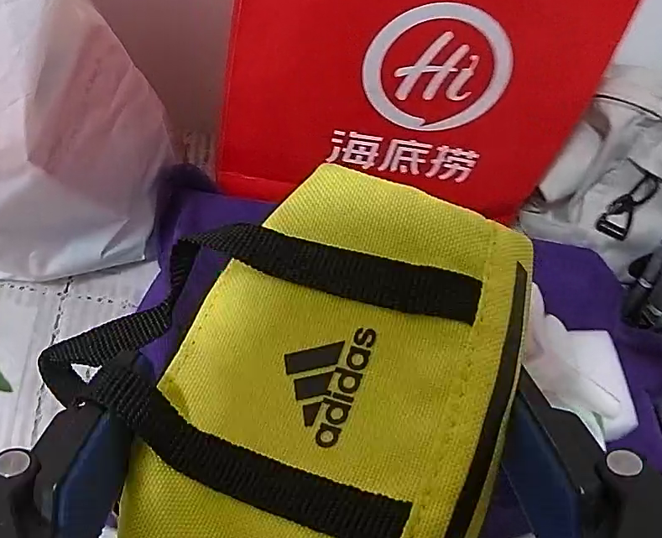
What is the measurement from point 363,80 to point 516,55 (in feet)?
0.29

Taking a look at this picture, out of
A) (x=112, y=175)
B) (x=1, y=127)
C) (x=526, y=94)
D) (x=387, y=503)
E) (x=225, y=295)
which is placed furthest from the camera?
(x=526, y=94)

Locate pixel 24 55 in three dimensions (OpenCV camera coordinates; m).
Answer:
(-0.113, -0.076, 0.154)

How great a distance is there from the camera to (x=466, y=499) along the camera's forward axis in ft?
0.29

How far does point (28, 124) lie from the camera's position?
0.566 feet

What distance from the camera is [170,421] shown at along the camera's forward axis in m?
0.10

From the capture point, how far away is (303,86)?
0.27 meters

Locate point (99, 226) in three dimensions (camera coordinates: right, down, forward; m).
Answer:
(-0.132, -0.023, 0.273)

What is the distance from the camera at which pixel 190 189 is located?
1.044 feet

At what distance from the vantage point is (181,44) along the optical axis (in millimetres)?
351

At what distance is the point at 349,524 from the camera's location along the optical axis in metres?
0.09

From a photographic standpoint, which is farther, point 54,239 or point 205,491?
point 54,239

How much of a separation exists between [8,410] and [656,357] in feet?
1.42

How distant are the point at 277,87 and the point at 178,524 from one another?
23.3 centimetres

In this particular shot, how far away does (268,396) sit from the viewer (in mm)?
99

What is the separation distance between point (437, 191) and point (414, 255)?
0.774 ft

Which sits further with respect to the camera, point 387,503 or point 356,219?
point 356,219

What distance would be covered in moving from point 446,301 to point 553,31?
217mm

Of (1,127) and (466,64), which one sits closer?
(1,127)

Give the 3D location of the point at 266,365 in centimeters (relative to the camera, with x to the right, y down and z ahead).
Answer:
(-1.3, 1.9, 10.2)

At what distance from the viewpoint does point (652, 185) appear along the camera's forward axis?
0.35 metres

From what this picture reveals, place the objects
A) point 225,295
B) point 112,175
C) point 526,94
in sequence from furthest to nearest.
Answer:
point 526,94
point 112,175
point 225,295
